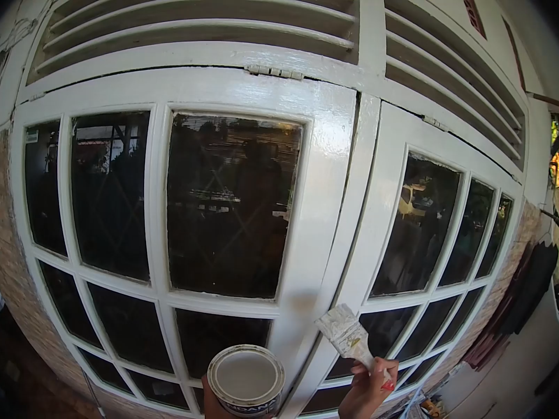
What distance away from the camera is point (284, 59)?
27.9cm

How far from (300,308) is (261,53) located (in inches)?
18.36

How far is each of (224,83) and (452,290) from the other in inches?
31.82

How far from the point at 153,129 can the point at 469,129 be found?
0.691 metres

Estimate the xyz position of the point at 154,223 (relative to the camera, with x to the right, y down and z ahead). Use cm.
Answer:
(-20.8, 2.4, 31.6)

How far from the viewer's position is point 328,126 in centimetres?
31.3

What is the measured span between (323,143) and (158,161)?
260mm

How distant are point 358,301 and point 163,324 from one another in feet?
1.416

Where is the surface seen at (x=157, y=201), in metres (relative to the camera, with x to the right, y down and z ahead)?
(-0.196, -0.013, 0.307)

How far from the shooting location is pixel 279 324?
400 millimetres

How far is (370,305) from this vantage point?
0.421m

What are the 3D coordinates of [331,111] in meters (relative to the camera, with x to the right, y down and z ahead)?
(0.083, -0.155, 0.308)

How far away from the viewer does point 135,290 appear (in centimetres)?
34.6

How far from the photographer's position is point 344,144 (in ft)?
1.069

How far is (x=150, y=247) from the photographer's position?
32.7cm

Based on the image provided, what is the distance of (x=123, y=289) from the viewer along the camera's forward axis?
34.0 cm

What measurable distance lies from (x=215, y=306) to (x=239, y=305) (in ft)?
0.152

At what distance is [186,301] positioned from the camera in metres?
0.359
